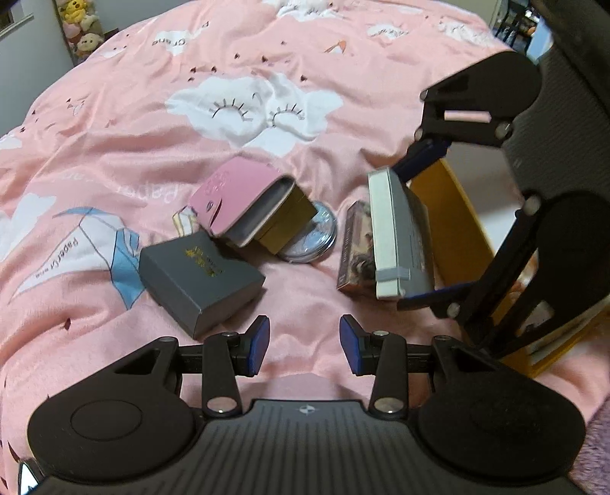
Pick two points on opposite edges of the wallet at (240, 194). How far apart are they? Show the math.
Real span ≈ 7.7 cm
Endpoints: (208, 233), (268, 163)
Span in pixels = √((268 - 208)² + (233 - 163)²) = 92 px
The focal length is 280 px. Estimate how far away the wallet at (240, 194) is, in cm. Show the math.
Depth = focal length · real span / span in pixels = 280 · 7.7 / 92 = 23.4 cm
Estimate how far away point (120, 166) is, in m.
0.26
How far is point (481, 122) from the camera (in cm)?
11.2
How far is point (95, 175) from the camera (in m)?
0.25
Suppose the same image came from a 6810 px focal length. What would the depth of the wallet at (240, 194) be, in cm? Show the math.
Depth = focal length · real span / span in pixels = 6810 · 7.7 / 92 = 570.0 cm
